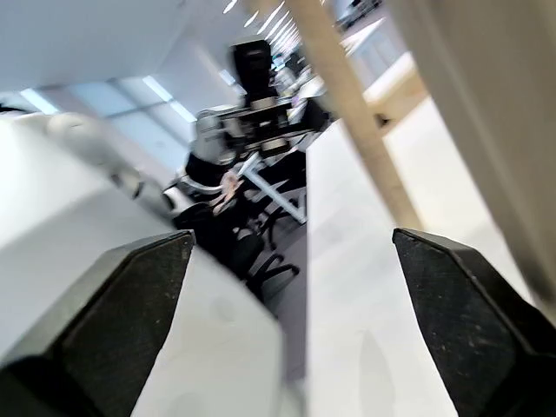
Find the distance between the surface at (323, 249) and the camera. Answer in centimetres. The depth is 39.1 cm.
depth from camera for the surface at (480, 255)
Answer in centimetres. The camera is 6.8 cm from the surface at (480, 255).
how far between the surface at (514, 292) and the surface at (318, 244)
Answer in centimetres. roughly 35.3 cm
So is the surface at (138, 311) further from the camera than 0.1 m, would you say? no
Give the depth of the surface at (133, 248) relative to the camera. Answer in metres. It's about 0.070 m away.
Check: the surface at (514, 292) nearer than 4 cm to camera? no
